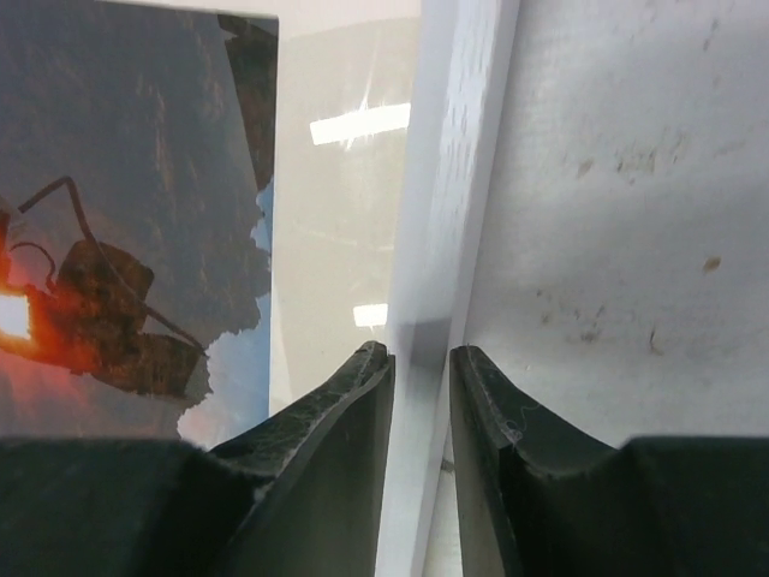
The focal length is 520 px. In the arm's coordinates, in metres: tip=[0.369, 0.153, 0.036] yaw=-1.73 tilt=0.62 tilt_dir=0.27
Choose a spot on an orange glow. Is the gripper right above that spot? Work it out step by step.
Orange glow: at (11, 307)
Spot straight below the gripper: (442, 320)
Gap right in the image ~ -0.202 m
Gap up in the image ~ -0.017 m (as if seen from straight overhead; perspective puts the point's pixel above the landing spot)
Image right, in the arm's axes = (cos(yaw), sin(yaw)) = (cos(-1.73), sin(-1.73)) = (-0.159, -0.987)
Image up, in the arm's axes = (-sin(yaw), cos(yaw)) = (0.987, -0.159)
Move = gap right * image right + gap up * image up = -0.202 * (-0.159, -0.987) + (-0.017) * (0.987, -0.159) = (0.015, 0.202) m
Goal = tip + move = (0.369, 0.153) + (0.015, 0.202) = (0.384, 0.355) m
Length of the move = sqrt(0.015**2 + 0.202**2) = 0.203 m
Lined up (within 0.02 m)? 0.203 >= 0.02, so no
